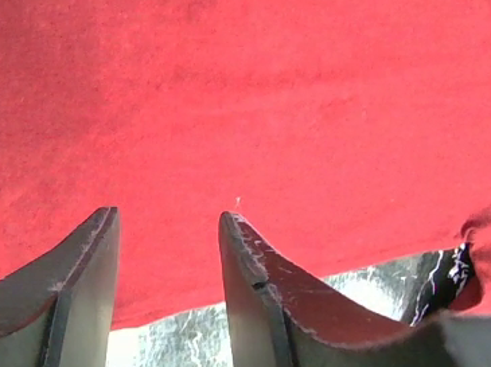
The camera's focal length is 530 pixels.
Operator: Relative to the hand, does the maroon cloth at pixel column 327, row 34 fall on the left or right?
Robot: right
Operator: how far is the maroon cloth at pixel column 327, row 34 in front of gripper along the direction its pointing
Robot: 118 millimetres
